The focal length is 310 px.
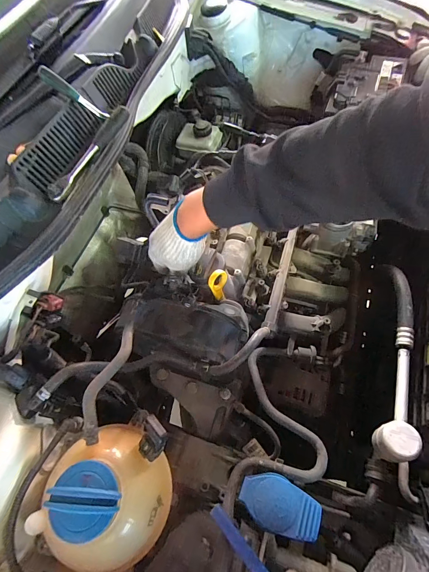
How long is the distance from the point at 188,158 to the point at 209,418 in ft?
2.258

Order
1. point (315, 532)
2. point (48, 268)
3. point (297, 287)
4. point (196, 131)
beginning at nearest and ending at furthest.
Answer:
point (315, 532), point (48, 268), point (297, 287), point (196, 131)

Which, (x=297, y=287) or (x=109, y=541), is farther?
(x=297, y=287)

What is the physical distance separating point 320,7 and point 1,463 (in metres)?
1.268

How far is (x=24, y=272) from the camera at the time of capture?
0.440m

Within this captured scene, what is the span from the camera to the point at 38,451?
42.3 cm

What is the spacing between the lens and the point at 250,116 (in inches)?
38.50

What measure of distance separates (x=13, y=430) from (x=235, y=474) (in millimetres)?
304

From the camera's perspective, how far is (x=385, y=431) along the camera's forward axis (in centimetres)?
49.1

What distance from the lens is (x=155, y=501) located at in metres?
0.389

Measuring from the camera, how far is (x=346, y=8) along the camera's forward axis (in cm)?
88.1

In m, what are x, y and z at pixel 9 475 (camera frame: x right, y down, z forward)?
(-0.258, 0.239, 0.393)

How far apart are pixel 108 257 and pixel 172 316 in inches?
18.48

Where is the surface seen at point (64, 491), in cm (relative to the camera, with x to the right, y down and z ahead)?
(-16.9, 23.1, 35.1)

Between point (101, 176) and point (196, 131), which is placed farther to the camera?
point (196, 131)

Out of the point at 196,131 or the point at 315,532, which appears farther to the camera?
the point at 196,131

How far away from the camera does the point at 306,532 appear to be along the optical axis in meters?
0.383

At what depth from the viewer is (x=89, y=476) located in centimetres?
35.9

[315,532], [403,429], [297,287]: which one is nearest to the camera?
[315,532]

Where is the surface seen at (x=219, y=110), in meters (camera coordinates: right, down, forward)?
(0.017, -0.563, 1.002)

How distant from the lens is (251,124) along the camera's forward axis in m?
0.974

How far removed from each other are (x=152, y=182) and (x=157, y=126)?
0.143m

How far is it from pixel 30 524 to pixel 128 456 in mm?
130
